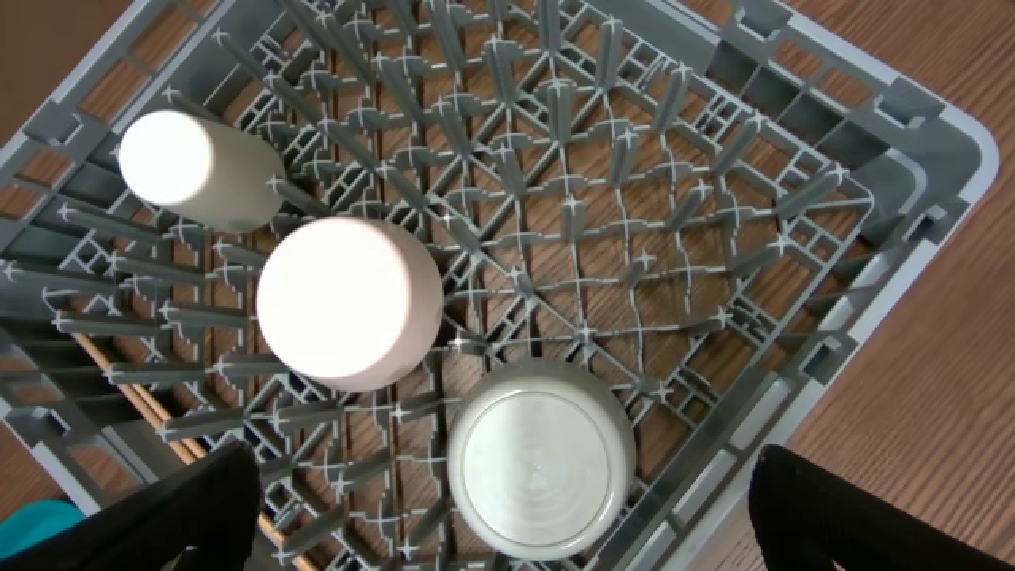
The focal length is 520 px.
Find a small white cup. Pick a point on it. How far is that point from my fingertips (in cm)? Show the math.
Where the fingertips would meet: pixel (501, 472), depth ≈ 9.5 cm
Small white cup: pixel (199, 167), depth ≈ 30.3 cm
Forward = object depth - fingertip depth = 30.3 - 9.5 = 20.8 cm
Right of the fingertips ≈ -18.0 cm
Down from the fingertips ≈ -10.4 cm
Distance = √(forward² + right² + down²) = √(20.8² + (-18.0)² + (-10.4)²) = 29.4 cm
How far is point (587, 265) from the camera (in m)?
0.38
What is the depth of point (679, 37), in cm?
35.7
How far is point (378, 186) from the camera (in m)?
0.40
